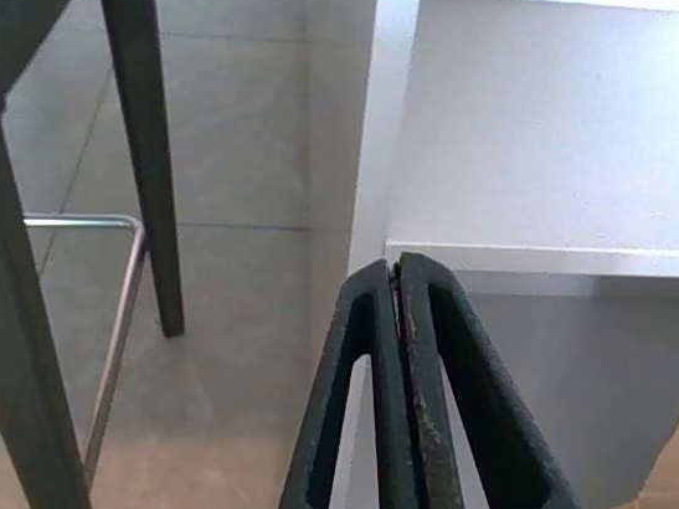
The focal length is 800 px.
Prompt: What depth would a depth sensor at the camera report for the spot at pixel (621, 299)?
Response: About 35.6 inches from the camera.

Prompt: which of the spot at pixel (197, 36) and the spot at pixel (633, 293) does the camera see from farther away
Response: The spot at pixel (197, 36) lies farther out.

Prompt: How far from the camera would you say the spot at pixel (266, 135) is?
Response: 52.4 inches.

